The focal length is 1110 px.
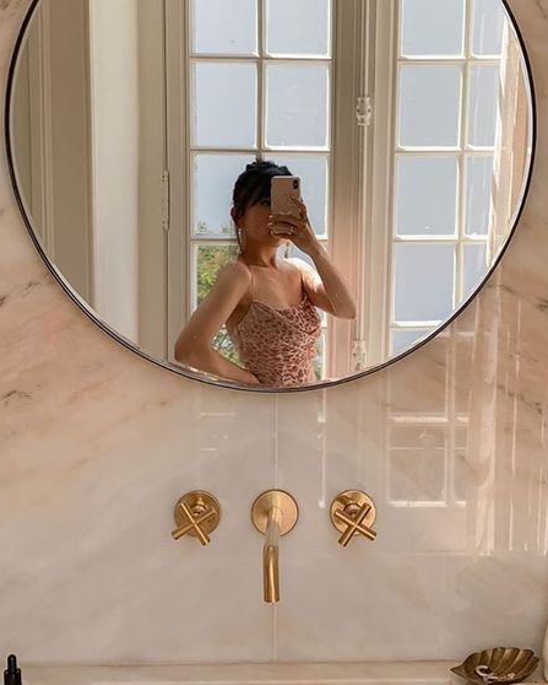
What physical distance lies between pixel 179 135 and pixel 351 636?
742mm

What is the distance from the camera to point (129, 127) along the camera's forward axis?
146 cm

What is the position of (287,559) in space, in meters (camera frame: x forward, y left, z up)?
(1.59, -0.02, -0.31)

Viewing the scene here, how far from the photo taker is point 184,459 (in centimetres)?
157

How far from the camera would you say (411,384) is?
1544 mm

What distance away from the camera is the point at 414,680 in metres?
1.54

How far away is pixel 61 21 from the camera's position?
1.44 m

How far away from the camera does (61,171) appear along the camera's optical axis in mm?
1475

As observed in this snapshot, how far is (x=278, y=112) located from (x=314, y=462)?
0.49 m

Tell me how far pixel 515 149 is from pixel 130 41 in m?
0.53

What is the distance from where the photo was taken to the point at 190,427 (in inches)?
61.4

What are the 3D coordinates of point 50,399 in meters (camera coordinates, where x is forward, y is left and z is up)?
(1.55, 0.31, -0.08)

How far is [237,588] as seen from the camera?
159 cm

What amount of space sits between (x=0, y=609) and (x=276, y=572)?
427 mm

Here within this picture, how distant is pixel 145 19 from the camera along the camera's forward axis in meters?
1.44

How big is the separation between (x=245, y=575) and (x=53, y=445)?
1.07 ft

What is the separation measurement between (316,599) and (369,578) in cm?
8

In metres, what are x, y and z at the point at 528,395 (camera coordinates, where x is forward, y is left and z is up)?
(1.55, -0.36, -0.08)
